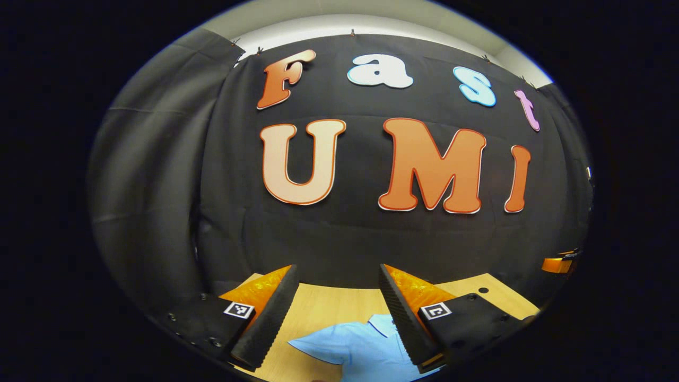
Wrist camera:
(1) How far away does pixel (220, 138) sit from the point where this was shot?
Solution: 547 millimeters
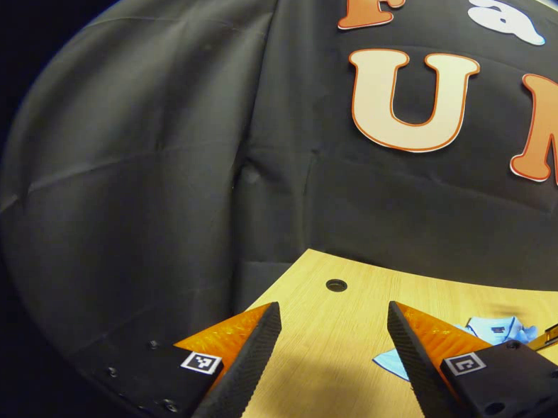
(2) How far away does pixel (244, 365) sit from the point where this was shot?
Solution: 80 millimeters
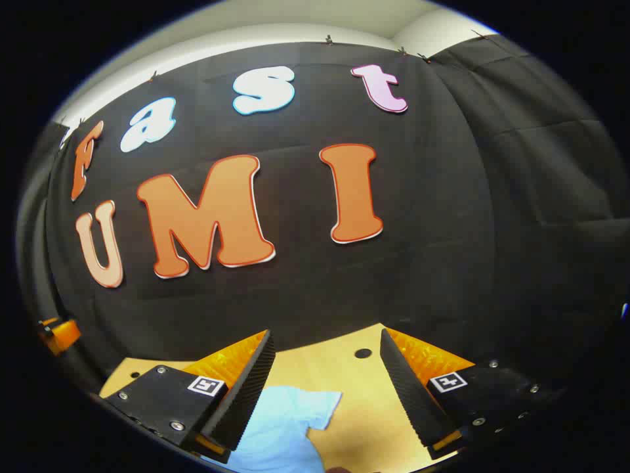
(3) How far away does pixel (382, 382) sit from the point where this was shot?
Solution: 349 millimeters
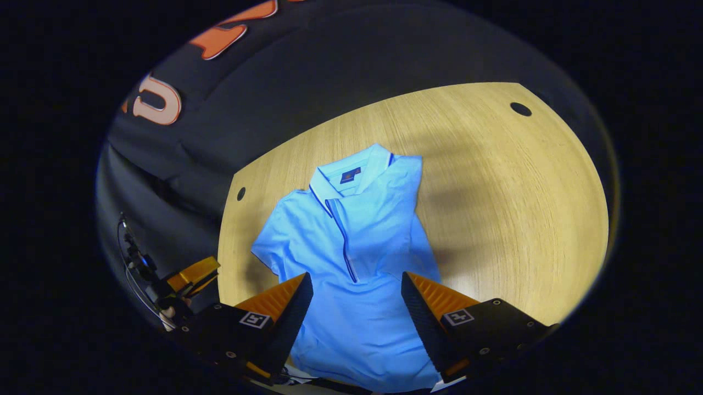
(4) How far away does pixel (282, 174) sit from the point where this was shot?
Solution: 426 millimeters
